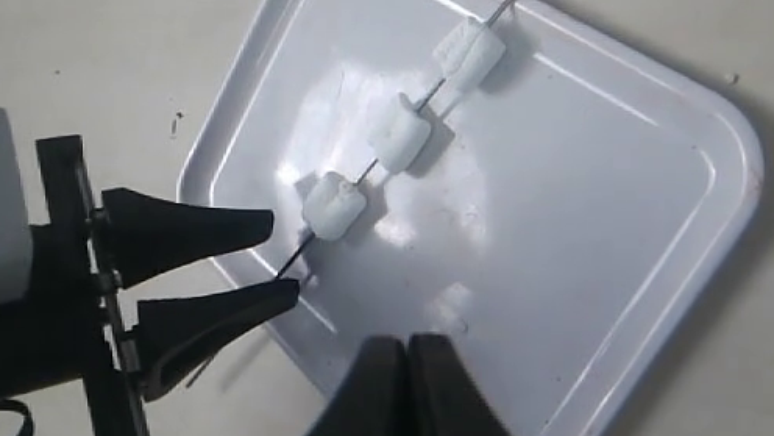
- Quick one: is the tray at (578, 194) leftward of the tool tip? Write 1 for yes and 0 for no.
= 0
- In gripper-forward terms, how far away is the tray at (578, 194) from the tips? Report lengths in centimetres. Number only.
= 17.3
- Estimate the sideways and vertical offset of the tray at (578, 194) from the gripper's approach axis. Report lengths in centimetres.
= right by 6.7 / down by 3.4
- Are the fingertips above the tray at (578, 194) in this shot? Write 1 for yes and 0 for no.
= 0
